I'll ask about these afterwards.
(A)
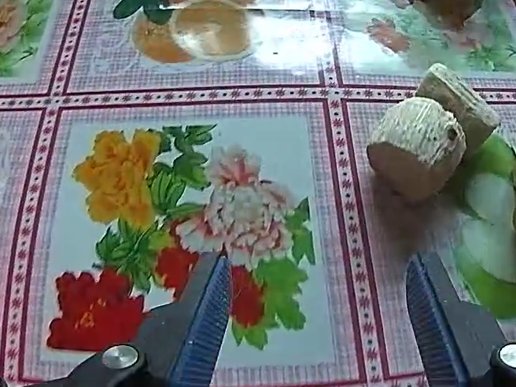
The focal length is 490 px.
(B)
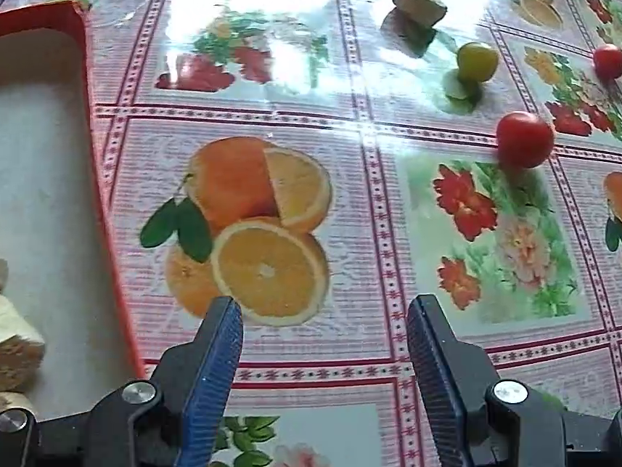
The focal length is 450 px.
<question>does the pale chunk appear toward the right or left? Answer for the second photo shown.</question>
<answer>left</answer>
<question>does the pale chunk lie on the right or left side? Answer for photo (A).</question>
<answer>right</answer>
